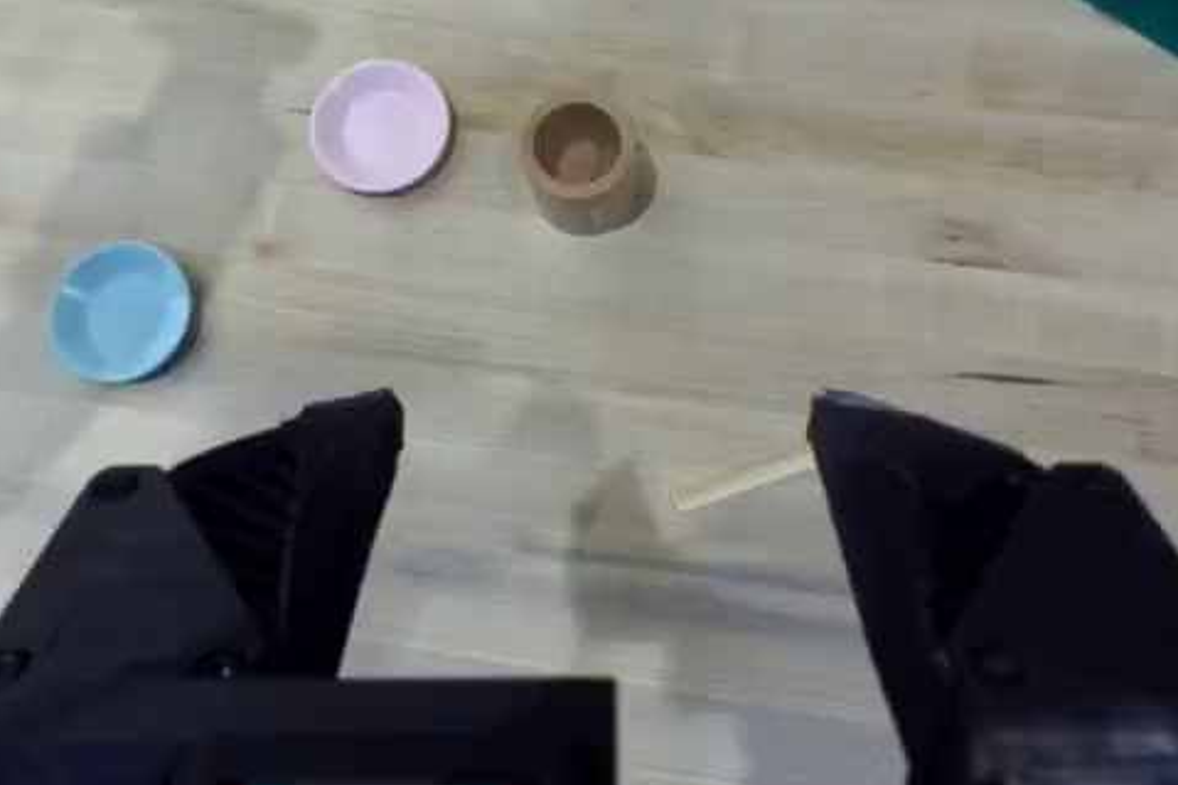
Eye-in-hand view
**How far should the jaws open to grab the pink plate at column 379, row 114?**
Looks like 3.1 inches.

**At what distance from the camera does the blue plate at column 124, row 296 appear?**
Around 19.6 inches.

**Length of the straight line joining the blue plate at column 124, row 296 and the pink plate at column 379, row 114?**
Just about 6.9 inches.

